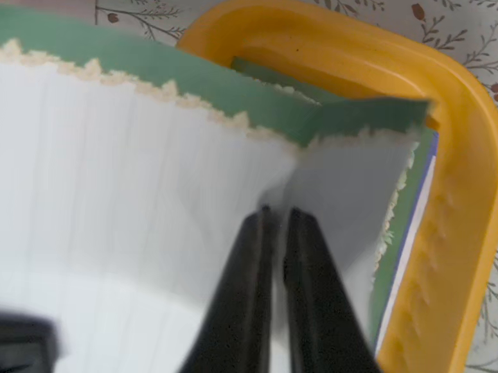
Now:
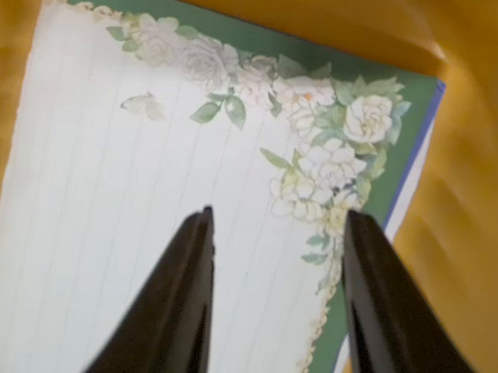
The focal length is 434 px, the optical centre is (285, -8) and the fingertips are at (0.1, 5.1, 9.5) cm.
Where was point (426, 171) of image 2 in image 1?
[432, 189]
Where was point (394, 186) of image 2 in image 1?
[413, 196]
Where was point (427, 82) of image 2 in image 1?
[428, 131]
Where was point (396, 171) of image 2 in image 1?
[413, 186]
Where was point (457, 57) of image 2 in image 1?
[443, 118]
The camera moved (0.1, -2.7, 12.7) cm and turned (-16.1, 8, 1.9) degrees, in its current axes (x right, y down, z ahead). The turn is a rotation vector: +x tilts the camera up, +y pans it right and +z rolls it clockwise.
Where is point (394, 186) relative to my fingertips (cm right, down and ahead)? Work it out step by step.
Same point in image 1: (413, 196)
Lens distortion: small
With the camera's turn undone = (413, 196) rotated by (16.1, -8, -1.9) degrees = (345, 55)
Disparity in y = 55 - 186 = -131 px
Pixels from centre = 55 - (-8) = 63 px
Depth = (focal length · move down - pixels from centre · move ahead) / disparity = (434 · (-2.7) - 63 · 12.7) / (-131) = (-1171.8 - 800.1) / (-131) = -1971.9 / (-131) = 15.1 cm
Right of the camera ≈ 3.8 cm
Down from the camera ≈ 6.3 cm
Offset = (right, down, depth) - fingertips = (3.8, 6.3, 15.1) - (0.1, 5.1, 9.5) = (3.7, 1.2, 5.6) cm
Between the fingers? no
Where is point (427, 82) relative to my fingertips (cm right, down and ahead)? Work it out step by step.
Same point in image 1: (428, 131)
Lens distortion: small, but non-square pixels can throw off triangulation
Estimated depth ≈ 13.6 cm
Right of the camera ≈ 4.5 cm
Down from the camera ≈ 2.6 cm
Offset = (right, down, depth) - fingertips = (4.5, 2.6, 13.6) - (0.1, 5.1, 9.5) = (4.4, -2.5, 4.1) cm
Between the fingers? no
